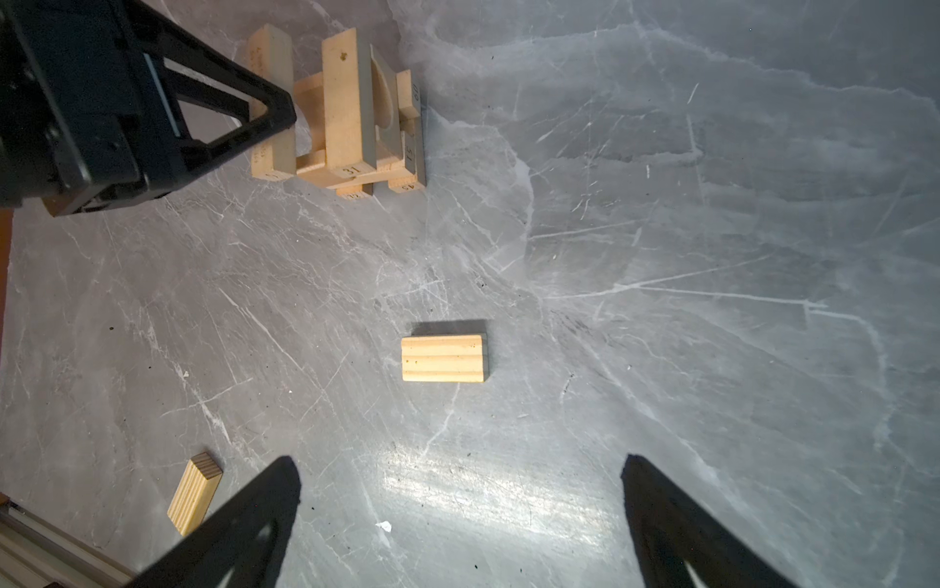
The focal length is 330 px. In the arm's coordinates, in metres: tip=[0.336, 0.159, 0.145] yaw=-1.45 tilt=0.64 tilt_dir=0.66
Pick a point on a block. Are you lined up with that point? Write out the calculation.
Block: pixel (445, 358)
Where the gripper would land if it went straight down: (527, 380)
Error right in the image ~ -0.052 m
Error up in the image ~ 0.013 m
Image right, in the arm's axes = (cos(yaw), sin(yaw)) = (cos(-1.45), sin(-1.45)) = (0.121, -0.993)
Image up, in the arm's axes = (-sin(yaw), cos(yaw)) = (0.993, 0.121)
Move = error right * image right + error up * image up = -0.052 * (0.121, -0.993) + 0.013 * (0.993, 0.121) = (0.007, 0.053) m
Goal = tip + move = (0.336, 0.159) + (0.007, 0.053) = (0.343, 0.212) m
Length of the move = sqrt(0.007**2 + 0.053**2) = 0.053 m
Lined up (within 0.02 m)? 0.053 >= 0.02, so no
